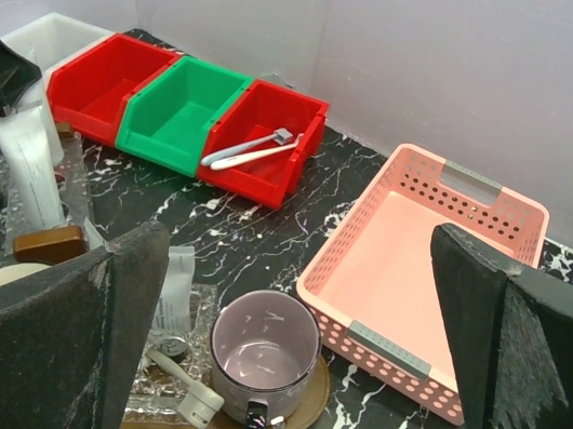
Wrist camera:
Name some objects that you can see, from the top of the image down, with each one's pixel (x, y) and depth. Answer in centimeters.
- red plastic bin: [92, 93]; 71.3 cm
- red plastic bin: [265, 107]; 71.3 cm
- green plastic bin: [169, 123]; 71.4 cm
- brown wooden block: [65, 131]; 56.1 cm
- brown wooden block: [56, 245]; 44.7 cm
- pink plastic basket: [370, 289]; 55.6 cm
- clear plastic tray: [155, 397]; 34.1 cm

